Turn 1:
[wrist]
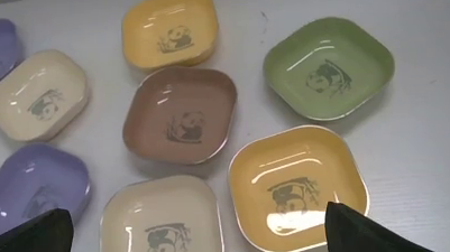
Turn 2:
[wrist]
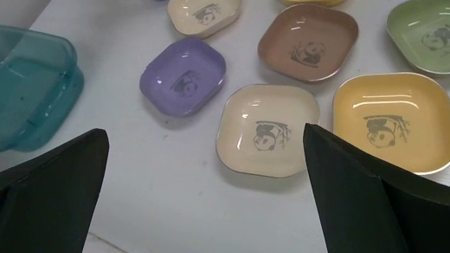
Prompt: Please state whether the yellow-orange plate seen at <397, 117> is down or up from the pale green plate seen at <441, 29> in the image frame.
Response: down

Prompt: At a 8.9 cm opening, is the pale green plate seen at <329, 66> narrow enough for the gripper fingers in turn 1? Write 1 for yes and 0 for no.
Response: 0

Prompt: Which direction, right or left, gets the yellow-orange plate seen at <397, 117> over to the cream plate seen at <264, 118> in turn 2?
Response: left

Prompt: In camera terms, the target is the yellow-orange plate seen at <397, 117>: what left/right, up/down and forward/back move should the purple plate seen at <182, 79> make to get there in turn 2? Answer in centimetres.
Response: 31.2 to the right, 5.7 down, 15.7 back

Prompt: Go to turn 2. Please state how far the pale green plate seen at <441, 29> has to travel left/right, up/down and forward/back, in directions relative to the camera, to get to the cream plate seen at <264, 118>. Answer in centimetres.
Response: 26.8 to the left, 13.6 down, 1.8 forward

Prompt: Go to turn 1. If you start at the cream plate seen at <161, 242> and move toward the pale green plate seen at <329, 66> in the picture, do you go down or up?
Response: up

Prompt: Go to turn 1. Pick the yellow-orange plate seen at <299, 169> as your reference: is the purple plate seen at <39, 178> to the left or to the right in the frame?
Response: left

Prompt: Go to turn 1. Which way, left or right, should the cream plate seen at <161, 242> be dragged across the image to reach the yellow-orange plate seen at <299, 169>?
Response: right

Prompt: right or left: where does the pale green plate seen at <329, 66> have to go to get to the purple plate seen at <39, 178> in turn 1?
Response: left

